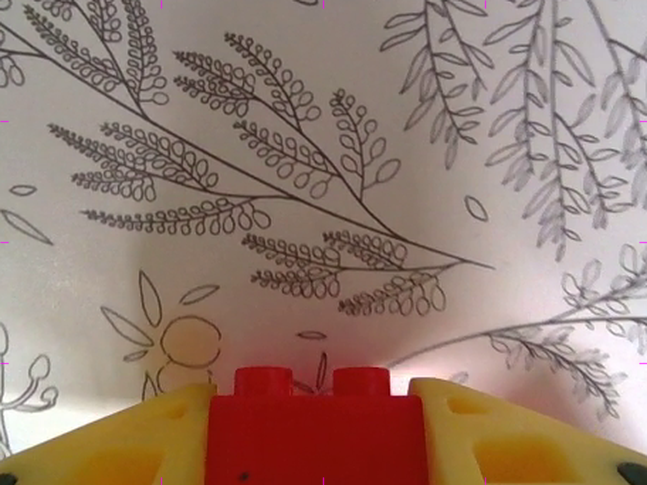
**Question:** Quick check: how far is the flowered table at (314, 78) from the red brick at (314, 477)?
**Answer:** ~5.9 cm

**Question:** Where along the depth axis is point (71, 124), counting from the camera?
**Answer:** Around 8.2 cm.

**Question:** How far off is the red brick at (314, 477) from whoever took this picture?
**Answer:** Around 7.9 cm.

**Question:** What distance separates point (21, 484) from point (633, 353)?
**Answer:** approx 10.7 cm

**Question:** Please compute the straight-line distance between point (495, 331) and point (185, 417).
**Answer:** 5.8 cm or so.

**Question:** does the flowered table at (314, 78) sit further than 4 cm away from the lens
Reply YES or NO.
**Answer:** YES

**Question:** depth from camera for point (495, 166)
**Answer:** About 9.4 cm from the camera.

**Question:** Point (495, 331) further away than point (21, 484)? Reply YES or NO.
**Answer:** YES

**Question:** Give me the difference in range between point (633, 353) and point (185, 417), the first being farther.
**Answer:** I'd say 3.2 cm.

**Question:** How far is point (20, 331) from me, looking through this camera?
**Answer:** 9.3 cm or so.

